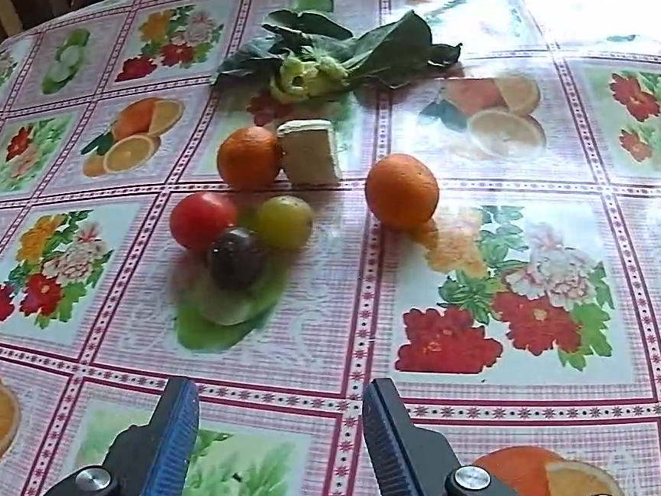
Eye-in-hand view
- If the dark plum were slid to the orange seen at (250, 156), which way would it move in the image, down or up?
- Up
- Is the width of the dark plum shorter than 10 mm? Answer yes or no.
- No
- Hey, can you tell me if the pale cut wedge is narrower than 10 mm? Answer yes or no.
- No
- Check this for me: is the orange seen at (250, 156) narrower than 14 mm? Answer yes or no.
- No
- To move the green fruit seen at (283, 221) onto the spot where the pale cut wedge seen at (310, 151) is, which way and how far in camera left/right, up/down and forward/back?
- Right: 14 mm, up: 38 mm, forward: 22 mm
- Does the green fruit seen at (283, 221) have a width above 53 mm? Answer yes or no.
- No
